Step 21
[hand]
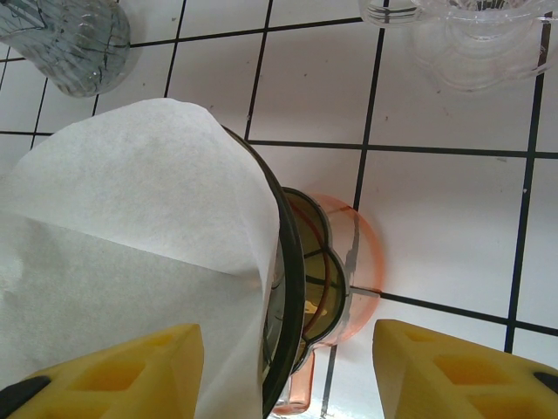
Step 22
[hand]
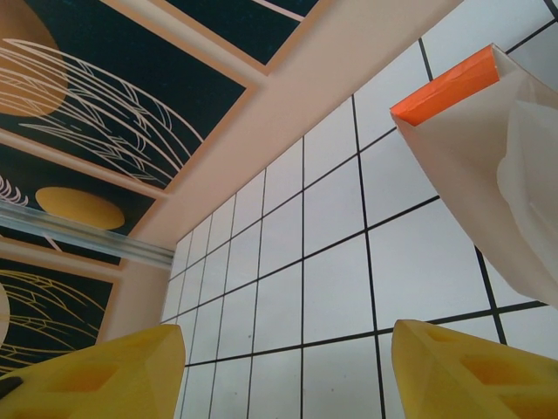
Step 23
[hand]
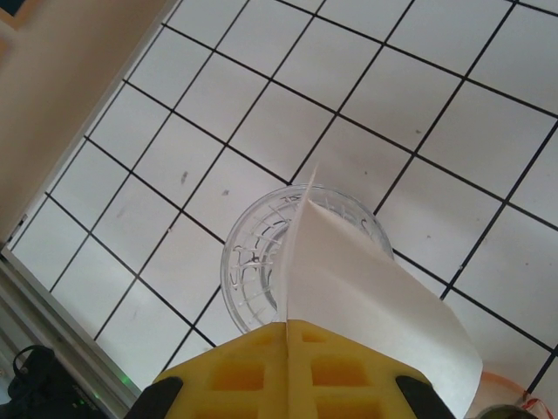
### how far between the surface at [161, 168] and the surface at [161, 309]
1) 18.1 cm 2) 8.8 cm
1)

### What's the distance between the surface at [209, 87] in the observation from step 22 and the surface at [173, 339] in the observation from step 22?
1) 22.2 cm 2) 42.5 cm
2)

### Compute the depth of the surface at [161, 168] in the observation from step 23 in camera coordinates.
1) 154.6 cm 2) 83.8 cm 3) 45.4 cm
3)

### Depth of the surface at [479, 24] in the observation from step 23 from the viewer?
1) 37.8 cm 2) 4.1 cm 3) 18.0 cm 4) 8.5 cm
1)

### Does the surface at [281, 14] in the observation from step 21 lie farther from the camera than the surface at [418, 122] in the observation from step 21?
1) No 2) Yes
2)

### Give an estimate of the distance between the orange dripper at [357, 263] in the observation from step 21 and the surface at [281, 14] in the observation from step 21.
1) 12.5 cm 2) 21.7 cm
2)

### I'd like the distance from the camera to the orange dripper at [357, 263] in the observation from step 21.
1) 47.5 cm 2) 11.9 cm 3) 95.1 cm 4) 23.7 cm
4)

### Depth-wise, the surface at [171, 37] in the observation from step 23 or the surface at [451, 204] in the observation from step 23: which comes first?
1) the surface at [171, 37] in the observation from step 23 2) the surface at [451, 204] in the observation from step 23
2)

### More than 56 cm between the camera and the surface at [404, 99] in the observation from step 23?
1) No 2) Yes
1)

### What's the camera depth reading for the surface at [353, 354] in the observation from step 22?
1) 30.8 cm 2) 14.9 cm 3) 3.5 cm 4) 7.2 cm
1)

